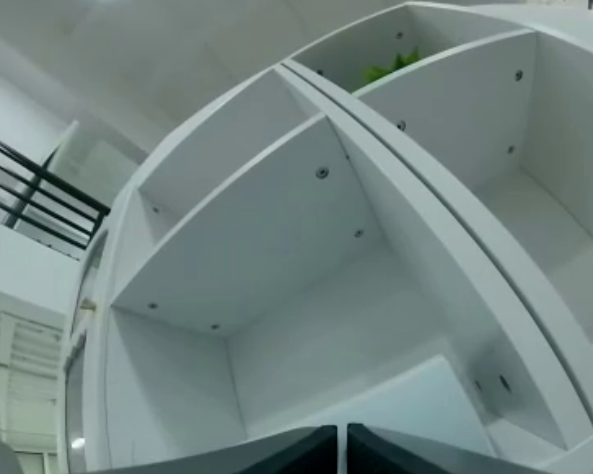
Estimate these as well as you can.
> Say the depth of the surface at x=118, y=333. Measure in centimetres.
Roughly 31.2 cm from the viewpoint.
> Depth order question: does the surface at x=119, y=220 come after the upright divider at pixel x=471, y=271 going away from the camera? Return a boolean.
true
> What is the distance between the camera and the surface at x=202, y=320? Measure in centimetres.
42.0 cm or so.
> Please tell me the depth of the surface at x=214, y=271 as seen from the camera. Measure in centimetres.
Approximately 35.3 cm.
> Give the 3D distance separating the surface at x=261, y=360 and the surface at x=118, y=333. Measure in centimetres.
About 23.9 cm.
